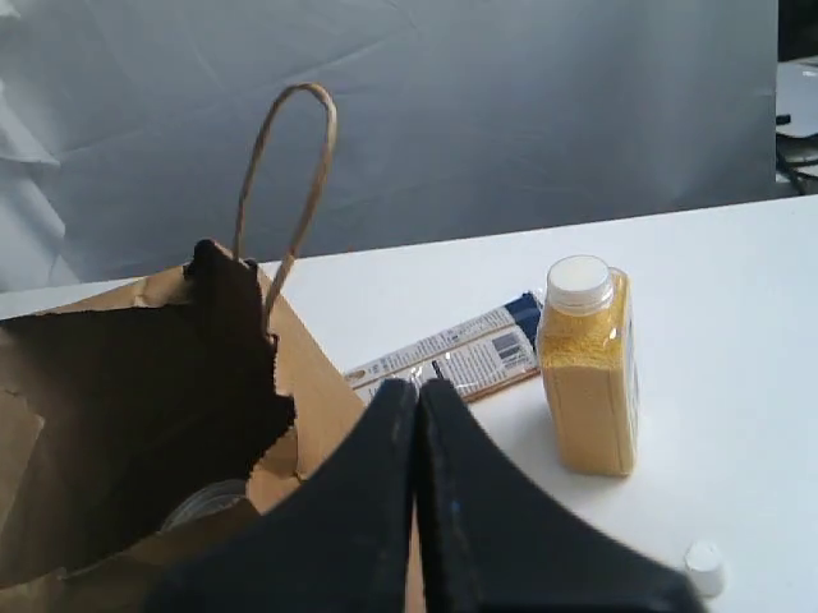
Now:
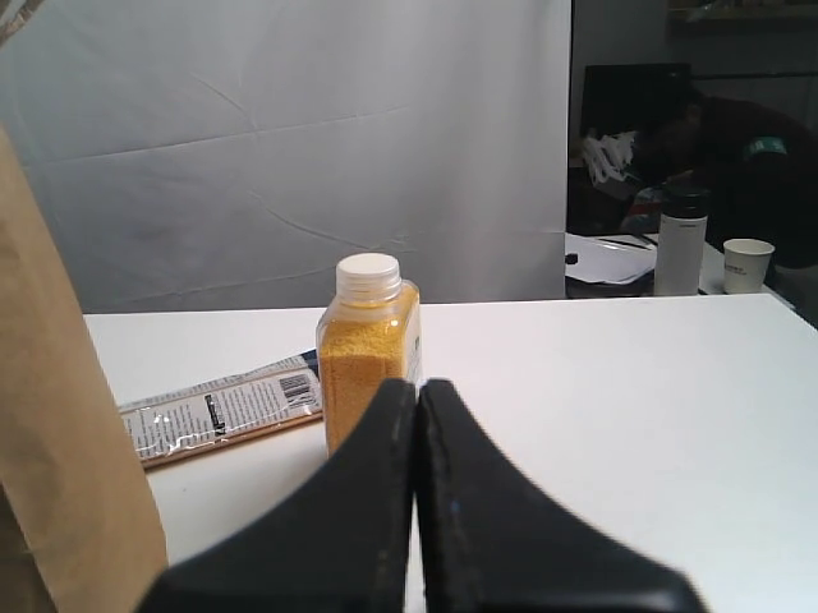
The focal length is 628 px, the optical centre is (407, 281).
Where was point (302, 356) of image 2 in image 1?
[506, 309]
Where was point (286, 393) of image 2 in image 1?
[500, 354]
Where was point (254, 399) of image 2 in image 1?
[473, 361]
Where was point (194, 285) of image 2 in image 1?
[378, 189]
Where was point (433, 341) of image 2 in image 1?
[634, 270]
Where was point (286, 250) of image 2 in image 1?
[460, 147]
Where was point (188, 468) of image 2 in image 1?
hidden
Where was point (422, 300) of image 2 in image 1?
[606, 179]
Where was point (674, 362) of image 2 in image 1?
out of view
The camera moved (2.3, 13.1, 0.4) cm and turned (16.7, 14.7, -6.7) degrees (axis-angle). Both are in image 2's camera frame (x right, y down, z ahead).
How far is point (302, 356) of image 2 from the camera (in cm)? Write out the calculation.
In image 1: (506, 309)
Lens distortion: small
Without the rotation = (506, 309) rotated by (-16.7, -14.7, 6.7) degrees = (329, 503)
Shift in y = 503 - 356 = 147 px
Pixels from centre = 503 - 281 = 222 px
Depth = (focal length * move down - pixels from centre * move ahead) / shift = (628 * 13.1 - 222 * 0.4) / 147 = (8226.8 - 88.8) / 147 = 8138 / 147 = 55.4 cm
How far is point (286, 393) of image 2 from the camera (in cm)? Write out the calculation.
In image 1: (500, 354)
Lens distortion: small
Without the rotation = (500, 354) rotated by (-16.7, -14.7, 6.7) degrees = (317, 554)
Shift in y = 554 - 393 = 161 px
Pixels from centre = 554 - 281 = 273 px
Depth = (focal length * move down - pixels from centre * move ahead) / shift = (628 * 13.1 - 273 * 0.4) / 161 = (8226.8 - 109.2) / 161 = 8117.6 / 161 = 50.4 cm
